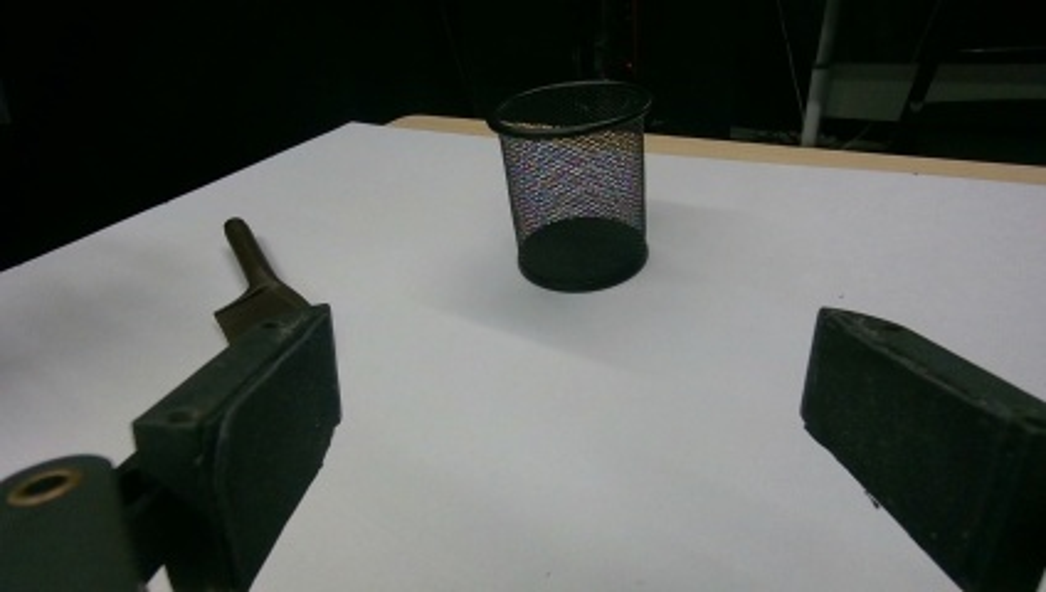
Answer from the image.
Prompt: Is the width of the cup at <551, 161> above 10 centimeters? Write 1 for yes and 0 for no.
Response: 0

